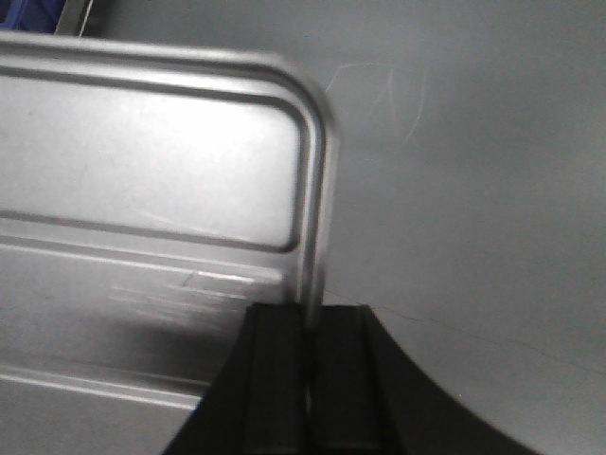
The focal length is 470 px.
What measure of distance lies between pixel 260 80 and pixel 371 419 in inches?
3.17

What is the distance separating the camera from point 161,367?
137mm

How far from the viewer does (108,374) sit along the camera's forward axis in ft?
0.45

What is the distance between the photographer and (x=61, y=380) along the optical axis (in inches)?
5.44

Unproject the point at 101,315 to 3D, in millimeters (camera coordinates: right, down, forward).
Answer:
(-57, 29, 134)

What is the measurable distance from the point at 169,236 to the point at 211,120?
0.03 m

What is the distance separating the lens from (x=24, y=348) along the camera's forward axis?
5.42 inches

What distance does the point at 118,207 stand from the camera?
0.425ft

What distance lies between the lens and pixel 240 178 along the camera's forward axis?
12.7 centimetres

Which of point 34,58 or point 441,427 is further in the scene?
point 34,58

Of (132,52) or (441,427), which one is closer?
(441,427)

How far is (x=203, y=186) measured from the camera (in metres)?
0.13

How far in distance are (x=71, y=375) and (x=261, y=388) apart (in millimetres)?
82

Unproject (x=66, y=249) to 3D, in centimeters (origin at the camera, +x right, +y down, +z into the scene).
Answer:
(-6.6, 1.1, 13.2)

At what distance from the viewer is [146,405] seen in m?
0.14

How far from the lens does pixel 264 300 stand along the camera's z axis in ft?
0.42

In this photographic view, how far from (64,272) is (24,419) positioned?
5.3 cm

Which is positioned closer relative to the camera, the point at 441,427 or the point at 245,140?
the point at 441,427

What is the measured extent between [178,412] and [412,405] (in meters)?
0.09

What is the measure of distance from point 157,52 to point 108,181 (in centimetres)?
3.8

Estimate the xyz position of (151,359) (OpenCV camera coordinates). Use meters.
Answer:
(-0.043, 0.043, 0.136)
